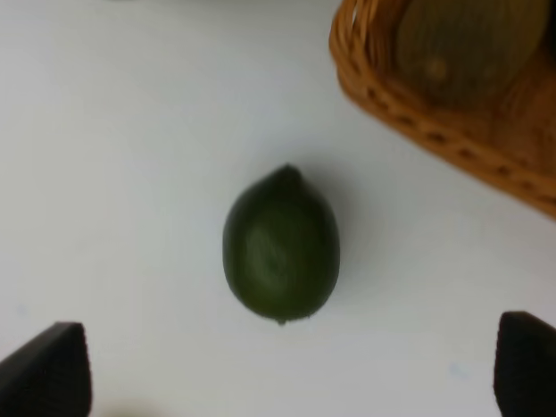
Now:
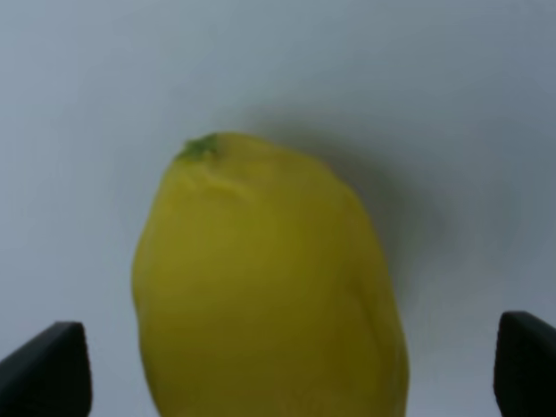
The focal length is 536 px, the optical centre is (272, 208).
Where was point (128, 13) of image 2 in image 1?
hidden
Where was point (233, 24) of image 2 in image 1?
[101, 368]
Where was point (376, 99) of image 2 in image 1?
[166, 398]
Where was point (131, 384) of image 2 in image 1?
out of view
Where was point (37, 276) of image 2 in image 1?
out of view
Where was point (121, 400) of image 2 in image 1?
out of view
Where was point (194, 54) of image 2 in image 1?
hidden
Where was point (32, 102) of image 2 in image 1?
hidden
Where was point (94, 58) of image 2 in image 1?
hidden
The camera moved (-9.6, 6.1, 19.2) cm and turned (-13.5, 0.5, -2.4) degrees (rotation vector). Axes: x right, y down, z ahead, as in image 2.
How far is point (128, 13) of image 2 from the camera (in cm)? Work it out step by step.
In image 1: hidden, so can't triangulate
Depth by eye ≈ 14.3 cm
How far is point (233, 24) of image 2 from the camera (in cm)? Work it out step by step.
In image 1: (101, 368)
Lens distortion: small
Corrected for the turn = (101, 368) rotated by (13.5, -0.5, 2.4) degrees = (99, 230)
Shift in y = 230 − 24 = 206 px
Pixels from centre = 230 − 208 = 22 px
Depth = (focal length × move down − pixels from centre × move ahead) ÷ shift = (536 × 6.1 − 22 × 19.2) ÷ 206 = (3269.6 − 422.4) ÷ 206 = 2847.2 ÷ 206 = 13.8 cm
